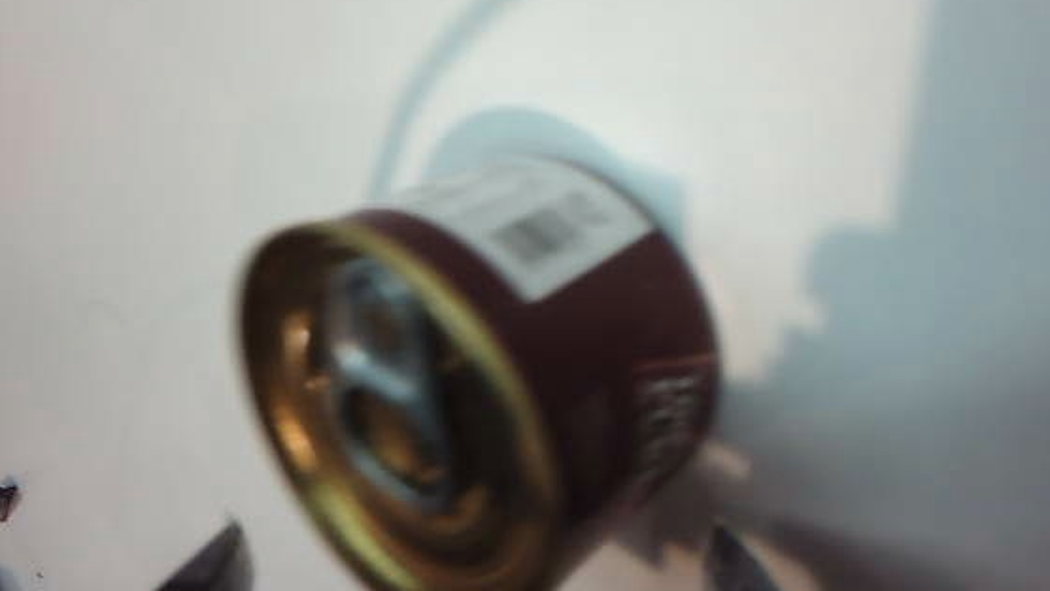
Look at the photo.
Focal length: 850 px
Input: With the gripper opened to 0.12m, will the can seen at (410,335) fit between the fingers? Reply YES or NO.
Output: YES
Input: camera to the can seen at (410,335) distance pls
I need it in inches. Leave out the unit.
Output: 3.9
